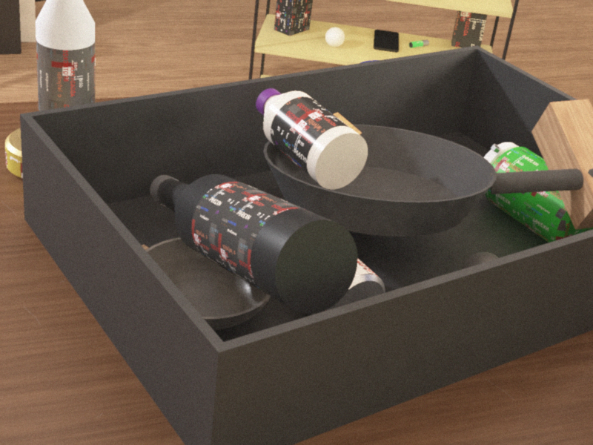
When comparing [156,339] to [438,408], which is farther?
[438,408]

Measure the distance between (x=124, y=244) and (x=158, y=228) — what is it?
9.27 inches

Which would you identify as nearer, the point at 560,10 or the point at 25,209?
the point at 25,209

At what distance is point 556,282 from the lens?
862 millimetres

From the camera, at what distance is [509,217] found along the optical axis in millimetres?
1110

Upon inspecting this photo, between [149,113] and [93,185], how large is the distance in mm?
96

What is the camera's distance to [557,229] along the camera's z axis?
1.02 m

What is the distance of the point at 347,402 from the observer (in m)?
0.78

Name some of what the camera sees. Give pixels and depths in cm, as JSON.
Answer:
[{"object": "bottle", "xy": [312, 137], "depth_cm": 94.4}]

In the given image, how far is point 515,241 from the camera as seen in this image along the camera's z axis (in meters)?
1.07

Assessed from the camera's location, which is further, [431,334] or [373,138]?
[373,138]

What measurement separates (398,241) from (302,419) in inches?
13.01

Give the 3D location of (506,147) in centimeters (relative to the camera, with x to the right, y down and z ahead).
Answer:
(24.0, -8.5, 110.5)

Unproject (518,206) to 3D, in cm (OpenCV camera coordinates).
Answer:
(24.4, -1.8, 106.5)

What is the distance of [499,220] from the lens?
110.2 centimetres

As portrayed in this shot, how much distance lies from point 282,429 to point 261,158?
447mm

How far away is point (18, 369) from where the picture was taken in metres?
0.81

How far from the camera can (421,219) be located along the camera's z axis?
915mm
